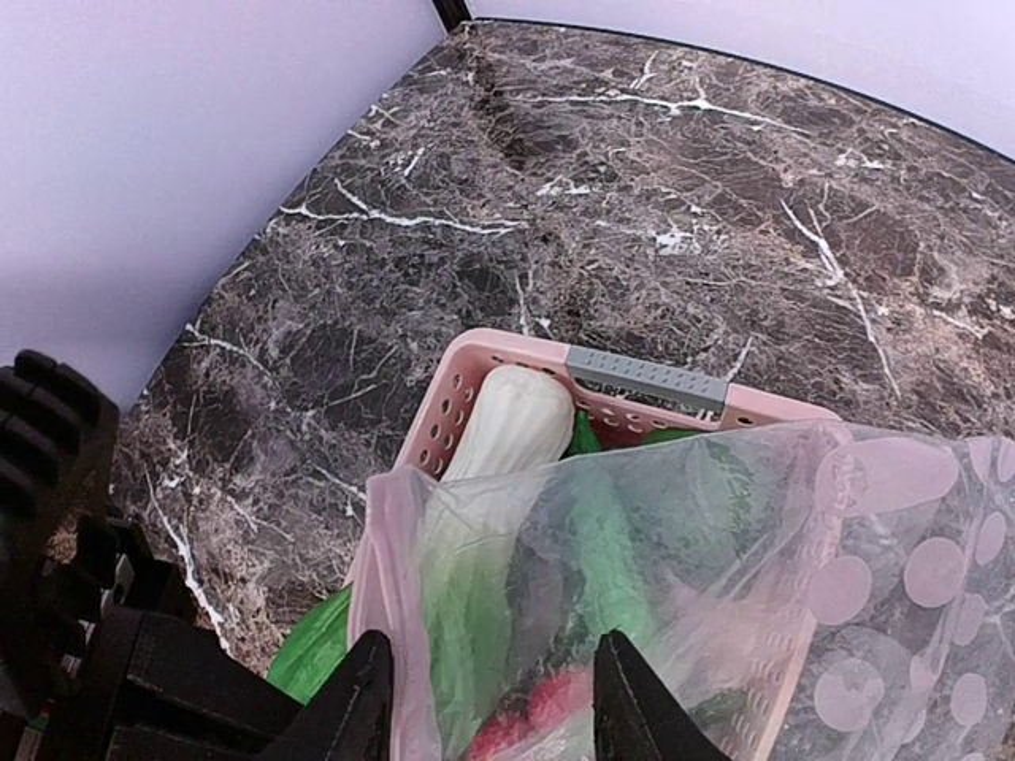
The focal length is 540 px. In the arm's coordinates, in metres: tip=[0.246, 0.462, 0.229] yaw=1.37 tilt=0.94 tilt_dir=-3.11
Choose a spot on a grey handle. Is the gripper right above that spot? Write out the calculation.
Grey handle: pixel (703, 392)
Going straight down, the gripper lands at: (609, 635)
Offset right in the picture ≈ 0.059 m
Offset up in the picture ≈ 0.105 m
Picture right, in the arm's axes = (cos(yaw), sin(yaw)) = (cos(1.37), sin(1.37)) = (0.199, 0.980)
Picture up, in the arm's axes = (-sin(yaw), cos(yaw)) = (-0.980, 0.199)
Move = offset right * picture right + offset up * picture up = 0.059 * (0.199, 0.980) + 0.105 * (-0.980, 0.199) = (-0.091, 0.079) m
Target = tip + move = (0.246, 0.462) + (-0.091, 0.079) = (0.155, 0.541) m
Length of the move = sqrt((-0.091)^2 + 0.079^2) = 0.121 m
Lined up (within 0.02 m)? 0.121 >= 0.02, so no
